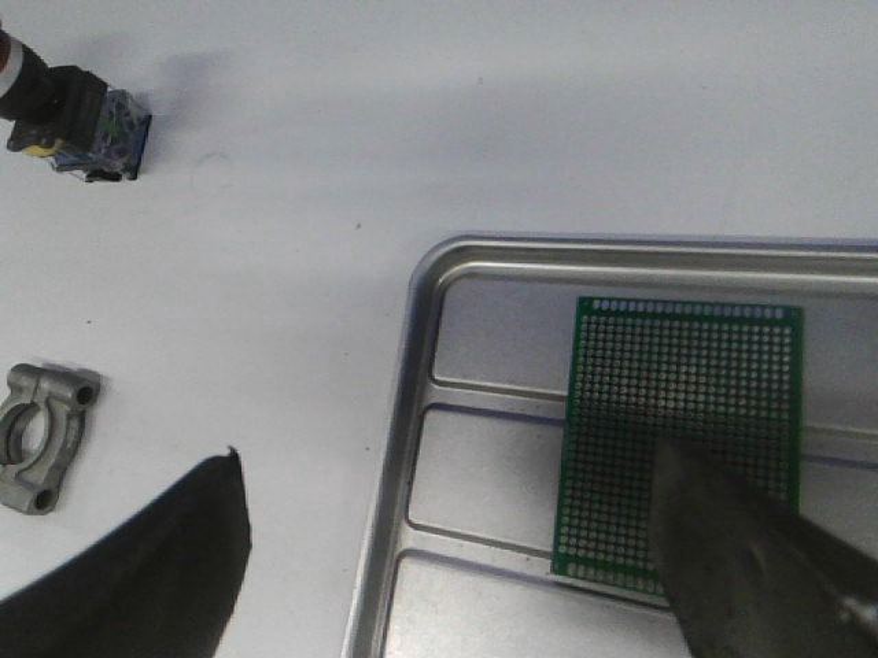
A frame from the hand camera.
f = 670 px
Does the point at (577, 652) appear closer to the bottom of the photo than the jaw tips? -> Yes.
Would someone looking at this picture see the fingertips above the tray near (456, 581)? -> Yes.
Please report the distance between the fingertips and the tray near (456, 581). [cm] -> Roughly 9.4 centimetres.
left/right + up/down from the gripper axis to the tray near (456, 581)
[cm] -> Right: 0.3 centimetres, down: 7.2 centimetres.
